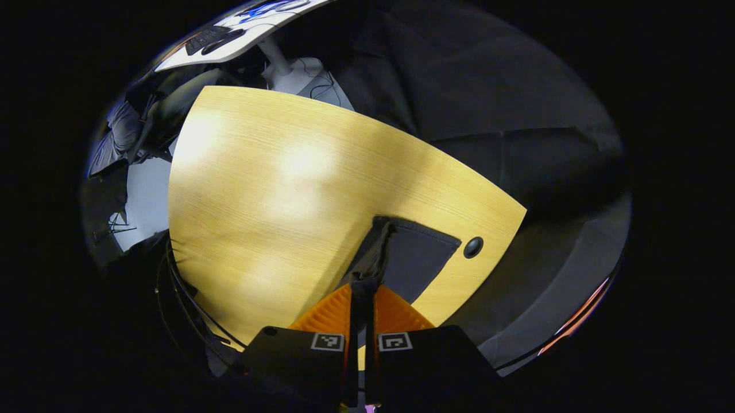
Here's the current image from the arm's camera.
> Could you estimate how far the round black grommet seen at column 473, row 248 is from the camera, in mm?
Roughly 326 millimetres
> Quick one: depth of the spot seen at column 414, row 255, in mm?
Roughly 292 millimetres
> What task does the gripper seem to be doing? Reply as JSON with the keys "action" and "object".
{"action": "gripping or handling", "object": "dark cloth"}
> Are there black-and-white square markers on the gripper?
Yes, there is one on each side of the gripper.
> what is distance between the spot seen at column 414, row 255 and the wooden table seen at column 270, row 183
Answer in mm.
Roughly 262 millimetres
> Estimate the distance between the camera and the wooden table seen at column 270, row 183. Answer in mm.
Roughly 239 millimetres
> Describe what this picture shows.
A wide-angle view from a gripper with orange fingers shows it reaching over a light wood tabletop toward a piece of dark fabric, with dark surroundings behind.
